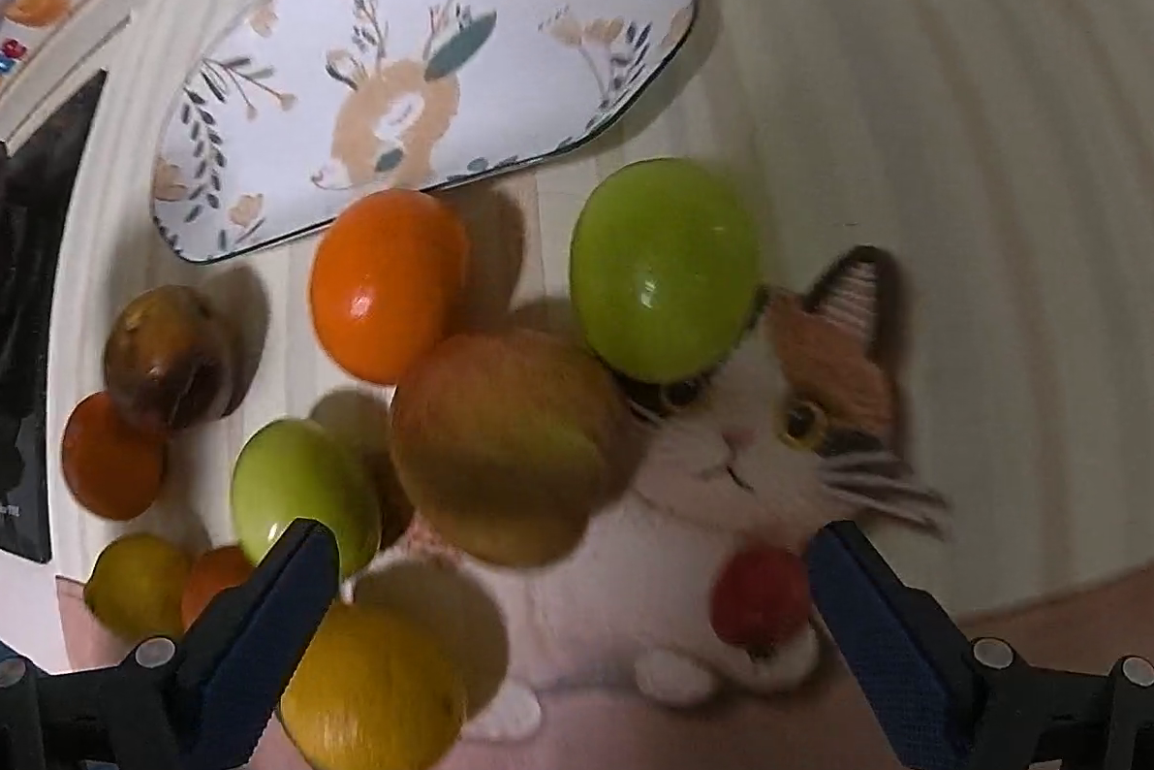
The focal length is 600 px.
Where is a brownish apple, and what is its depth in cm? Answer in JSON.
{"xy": [507, 445], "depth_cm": 14.3}
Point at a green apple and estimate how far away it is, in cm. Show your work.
Position in the image: (662, 272)
Opposite edges: (660, 159), (668, 382)
Size in pixels = sqrt((668 - 660)^2 + (382 - 159)^2) = 223 px
Physical size ≈ 6.1 cm
Depth = focal length * physical size / size in pixels = 600 * 6.1 / 223 = 16.4 cm
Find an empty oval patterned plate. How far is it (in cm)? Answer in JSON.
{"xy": [421, 56], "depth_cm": 23.3}
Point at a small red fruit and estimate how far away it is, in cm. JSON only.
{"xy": [759, 600], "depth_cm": 15.1}
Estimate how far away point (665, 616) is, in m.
0.178
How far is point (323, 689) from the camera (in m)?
0.145
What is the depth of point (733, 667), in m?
0.169
